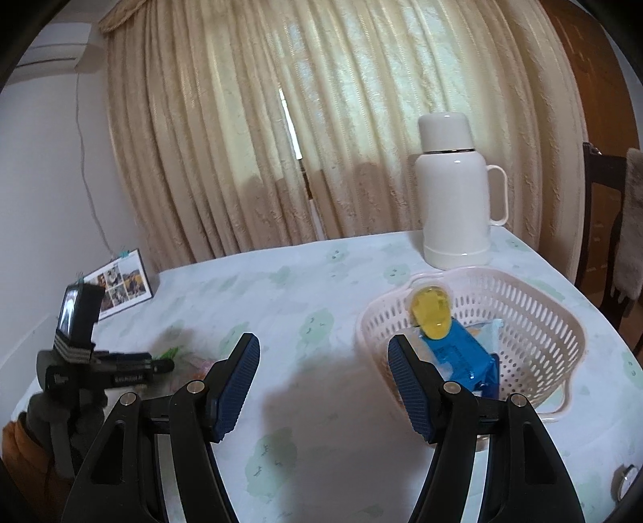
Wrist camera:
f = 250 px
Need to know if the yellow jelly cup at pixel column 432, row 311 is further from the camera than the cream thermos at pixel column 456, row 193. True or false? false
